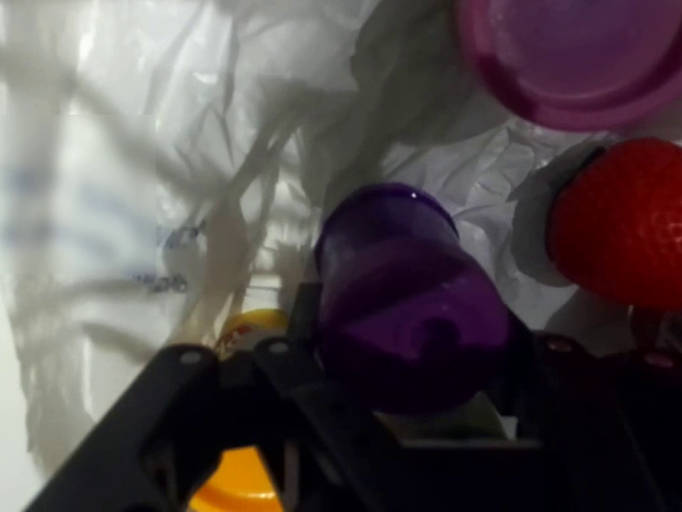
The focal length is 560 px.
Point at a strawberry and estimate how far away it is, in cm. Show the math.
Location: (651, 225)
Endpoints: (612, 145), (672, 308)
Size in pixels = √((672 − 612)² + (308 − 145)²) = 174 px
Physical size ≈ 4.5 cm
Depth = focal length × physical size ÷ size in pixels = 560 × 4.5 ÷ 174 = 14.5 cm
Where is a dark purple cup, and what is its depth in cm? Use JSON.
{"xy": [410, 291], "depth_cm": 12.8}
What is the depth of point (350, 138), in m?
0.162
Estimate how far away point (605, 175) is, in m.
0.147
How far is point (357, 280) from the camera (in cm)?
13.1
